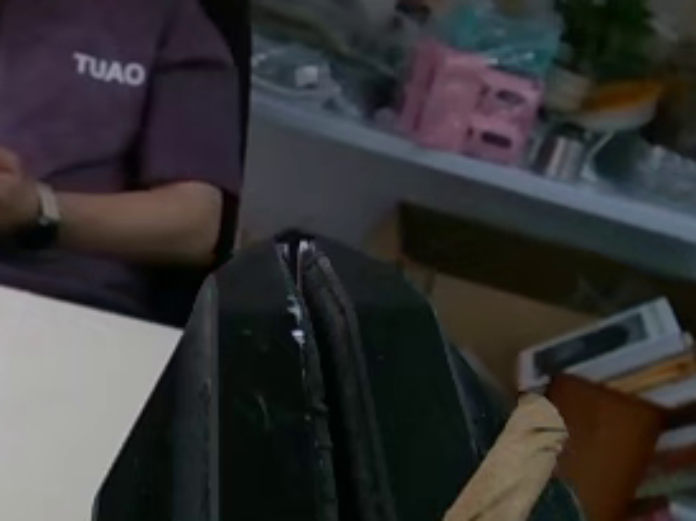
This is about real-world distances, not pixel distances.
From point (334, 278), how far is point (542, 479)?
0.02 metres

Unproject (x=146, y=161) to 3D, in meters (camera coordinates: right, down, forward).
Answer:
(-0.225, -0.111, 1.092)

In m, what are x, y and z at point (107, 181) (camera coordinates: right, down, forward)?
(-0.264, -0.087, 1.071)

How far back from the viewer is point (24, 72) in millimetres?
1017

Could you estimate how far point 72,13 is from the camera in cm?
105.5

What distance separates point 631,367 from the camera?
1.50m

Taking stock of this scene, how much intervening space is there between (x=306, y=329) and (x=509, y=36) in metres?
1.56

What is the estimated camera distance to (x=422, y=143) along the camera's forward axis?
1594mm

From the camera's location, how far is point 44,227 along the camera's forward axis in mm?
926

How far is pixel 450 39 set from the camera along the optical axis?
1590mm

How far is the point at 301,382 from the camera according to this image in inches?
2.86

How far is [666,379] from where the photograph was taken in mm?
1503

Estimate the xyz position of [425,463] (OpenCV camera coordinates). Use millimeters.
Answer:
(5, 13, 66)

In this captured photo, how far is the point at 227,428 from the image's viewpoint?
2.66 inches
